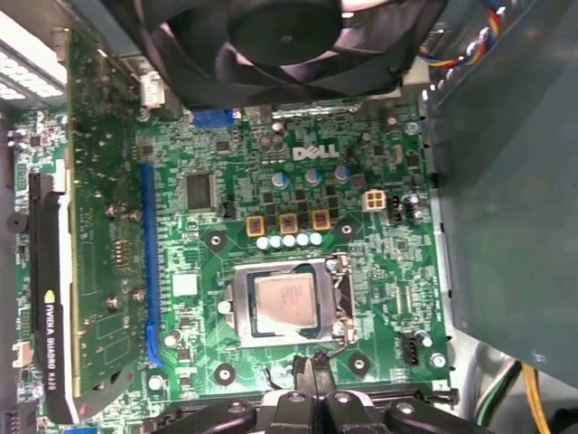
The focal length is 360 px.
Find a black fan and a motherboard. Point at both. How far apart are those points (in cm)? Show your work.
Black fan: pixel (209, 68), depth ~ 14.0 cm
Motherboard: pixel (241, 240), depth ~ 20.6 cm
Difference across the image ~ 7.1 cm
Depth difference = 20.6 - 14.0 = 6.6 cm
Straight-line distance = sqrt(difference across the image**2 + depth difference**2) = sqrt(7.1**2 + 6.6**2) = 9.7 cm
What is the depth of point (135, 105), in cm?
19.9
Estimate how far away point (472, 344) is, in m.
0.206
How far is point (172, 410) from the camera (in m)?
0.194
